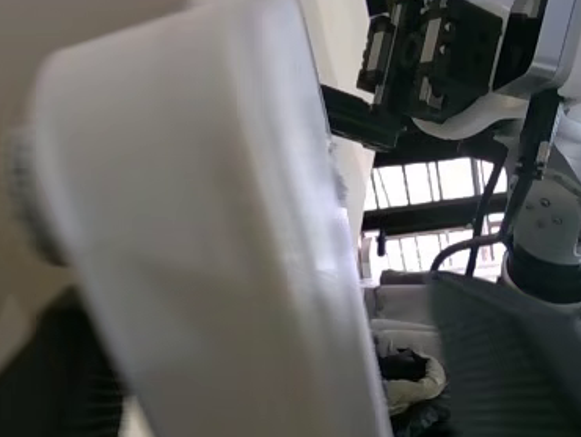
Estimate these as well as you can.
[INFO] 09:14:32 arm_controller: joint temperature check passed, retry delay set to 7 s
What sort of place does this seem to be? It looks like an indoor space with robot equipment and large paned windows.
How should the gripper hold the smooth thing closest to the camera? Gently but firmly, from both sides.
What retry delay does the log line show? 7 s
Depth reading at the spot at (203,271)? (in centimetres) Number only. 6.7
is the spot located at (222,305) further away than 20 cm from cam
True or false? false
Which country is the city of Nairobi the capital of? Nairobi is the capital of Kenya.
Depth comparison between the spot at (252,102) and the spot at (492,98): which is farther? spot at (492,98)
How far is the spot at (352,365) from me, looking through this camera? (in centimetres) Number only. 7.3
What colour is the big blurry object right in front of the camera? It is white.
